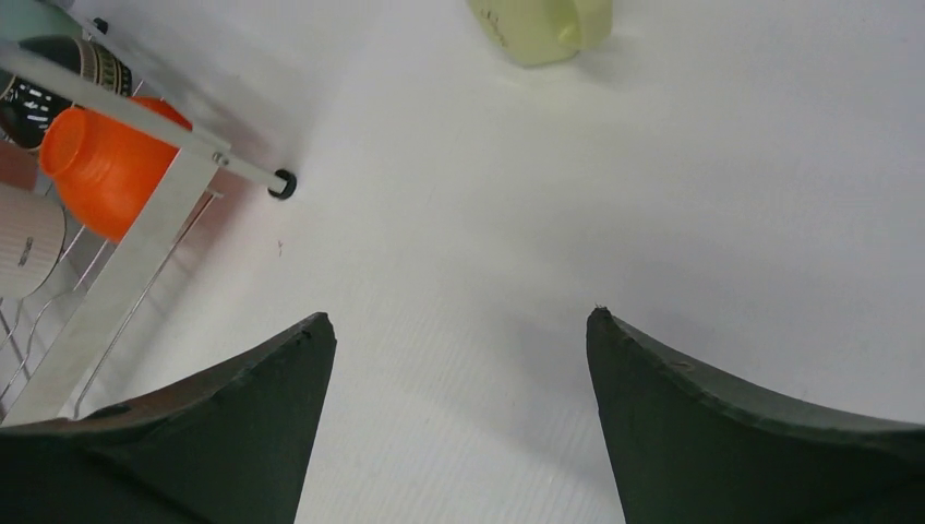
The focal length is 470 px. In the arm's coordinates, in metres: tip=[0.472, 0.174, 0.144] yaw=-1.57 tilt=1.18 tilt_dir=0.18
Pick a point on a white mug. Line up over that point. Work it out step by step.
White mug: at (33, 224)
Going straight down, the gripper lands at: (549, 352)
Gap right in the picture ≈ -0.383 m
Gap up in the picture ≈ 0.104 m
Picture right, in the arm's axes = (cos(yaw), sin(yaw)) = (cos(-1.57), sin(-1.57)) = (0.001, -1.000)
Picture up, in the arm's axes = (-sin(yaw), cos(yaw)) = (1.000, 0.001)
Move = gap right × picture right + gap up × picture up = -0.383 × (0.001, -1.000) + 0.104 × (1.000, 0.001) = (0.104, 0.383) m
New position = tip + move = (0.472, 0.174) + (0.104, 0.383) = (0.576, 0.557) m
Length of the move = √(0.104² + 0.383²) = 0.397 m
Lined up before moving (within 0.02 m)? 0.397 ≥ 0.02, so no
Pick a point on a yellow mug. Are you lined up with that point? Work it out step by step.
Yellow mug: at (541, 30)
Going straight down, the gripper lands at: (549, 352)
Gap right in the picture ≈ 0.015 m
Gap up in the picture ≈ 0.169 m
Picture right, in the arm's axes = (cos(yaw), sin(yaw)) = (cos(-1.57), sin(-1.57)) = (0.001, -1.000)
Picture up, in the arm's axes = (-sin(yaw), cos(yaw)) = (1.000, 0.001)
Move = gap right × picture right + gap up × picture up = 0.015 × (0.001, -1.000) + 0.169 × (1.000, 0.001) = (0.169, -0.015) m
New position = tip + move = (0.472, 0.174) + (0.169, -0.015) = (0.641, 0.159) m
Length of the move = √(0.169² + (-0.015)²) = 0.170 m
Lined up (within 0.02 m)? 0.170 ≥ 0.02, so no
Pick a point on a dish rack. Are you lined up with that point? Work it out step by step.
Dish rack: at (59, 344)
Going straight down, the gripper lands at: (549, 352)
Gap right in the picture ≈ -0.313 m
Gap up in the picture ≈ 0.008 m
Picture right, in the arm's axes = (cos(yaw), sin(yaw)) = (cos(-1.57), sin(-1.57)) = (0.001, -1.000)
Picture up, in the arm's axes = (-sin(yaw), cos(yaw)) = (1.000, 0.001)
Move = gap right × picture right + gap up × picture up = -0.313 × (0.001, -1.000) + 0.008 × (1.000, 0.001) = (0.008, 0.313) m
New position = tip + move = (0.472, 0.174) + (0.008, 0.313) = (0.480, 0.487) m
Length of the move = √(0.008² + 0.313²) = 0.313 m
Lined up (within 0.02 m)? 0.313 ≥ 0.02, so no
